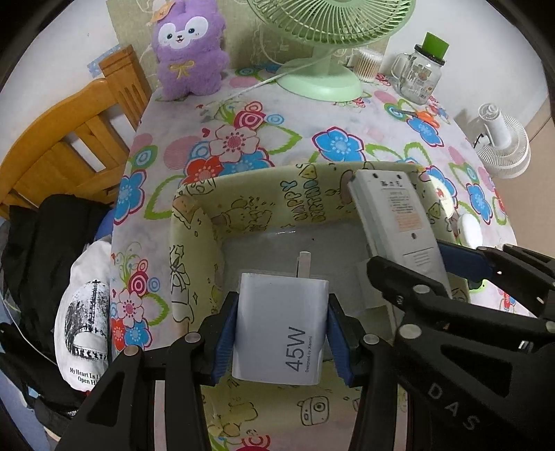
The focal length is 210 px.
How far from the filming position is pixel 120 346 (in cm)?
17.3

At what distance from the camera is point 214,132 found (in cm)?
27.1

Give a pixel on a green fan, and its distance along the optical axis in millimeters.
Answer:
(322, 80), 299 millimeters

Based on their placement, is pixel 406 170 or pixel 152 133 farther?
pixel 152 133

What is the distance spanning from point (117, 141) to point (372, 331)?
2.190 feet

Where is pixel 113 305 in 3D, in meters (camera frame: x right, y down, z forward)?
(-0.197, 0.074, 0.188)

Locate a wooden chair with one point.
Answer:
(69,138)

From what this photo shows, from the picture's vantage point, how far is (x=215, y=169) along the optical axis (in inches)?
9.79

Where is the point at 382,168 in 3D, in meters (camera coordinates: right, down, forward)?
(0.077, -0.055, 0.140)

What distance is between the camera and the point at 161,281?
0.661ft

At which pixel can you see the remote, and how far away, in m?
[395, 215], 0.114 m

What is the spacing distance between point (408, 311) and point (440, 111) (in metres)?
0.574

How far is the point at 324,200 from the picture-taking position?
0.543 feet

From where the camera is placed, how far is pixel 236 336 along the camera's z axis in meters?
0.097

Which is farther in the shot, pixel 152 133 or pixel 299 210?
pixel 152 133

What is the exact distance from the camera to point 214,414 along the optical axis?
8.7 cm

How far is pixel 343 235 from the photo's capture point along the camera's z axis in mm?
215

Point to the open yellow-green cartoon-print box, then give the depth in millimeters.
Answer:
(194,243), 136 millimeters

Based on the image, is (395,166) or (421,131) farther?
(421,131)

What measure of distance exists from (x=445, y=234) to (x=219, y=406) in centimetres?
19.5

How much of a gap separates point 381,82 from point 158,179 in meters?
0.512
